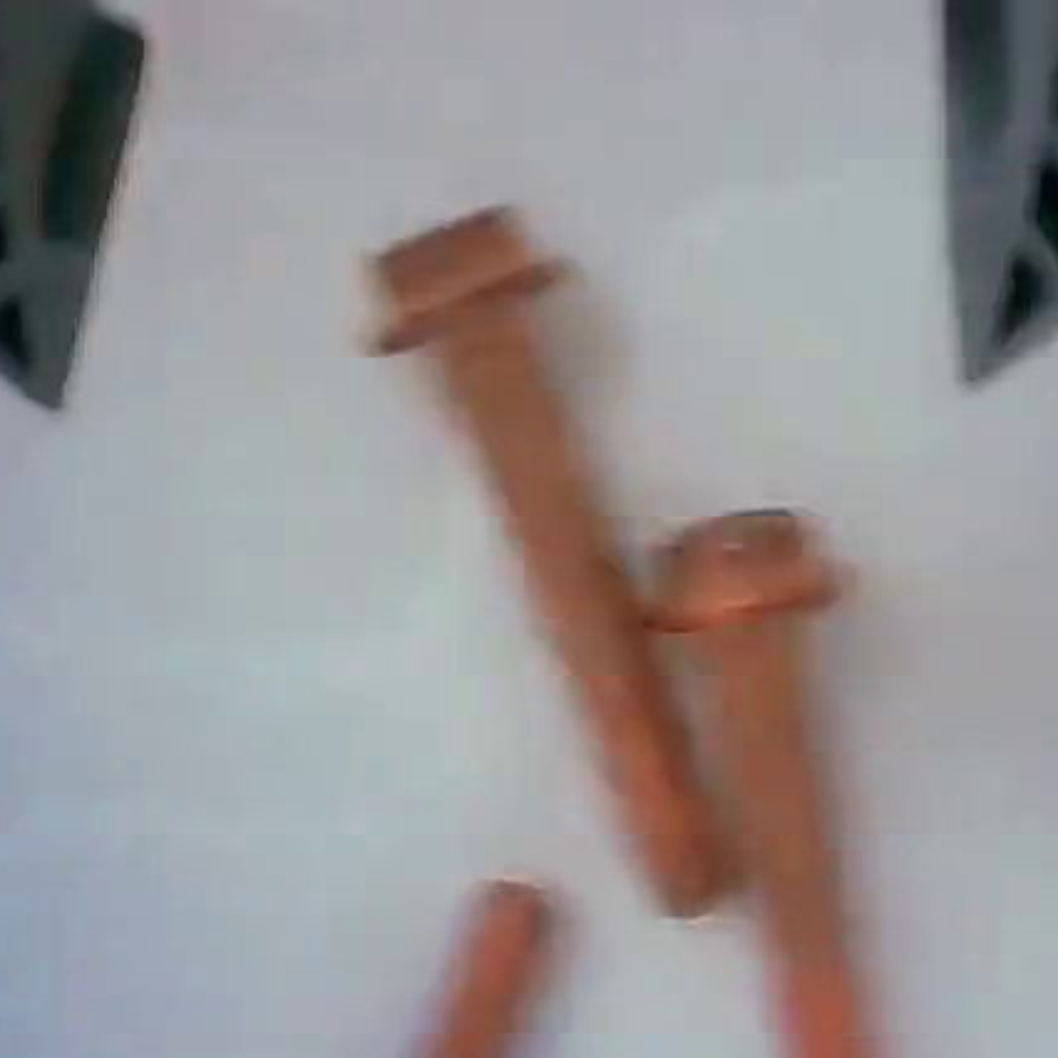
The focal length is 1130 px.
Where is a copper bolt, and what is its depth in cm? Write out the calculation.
Location: (500, 962)
Edges: (437, 1032), (505, 1055)
Size in pixels = sqrt((505 - 437)^2 + (1055 - 1032)^2) = 72 px
Real size ≈ 1.5 cm
Depth = focal length * real size / size in pixels = 1130 * 1.5 / 72 = 23.5 cm
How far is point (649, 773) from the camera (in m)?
0.23
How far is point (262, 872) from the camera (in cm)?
24.1
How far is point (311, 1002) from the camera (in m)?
0.24
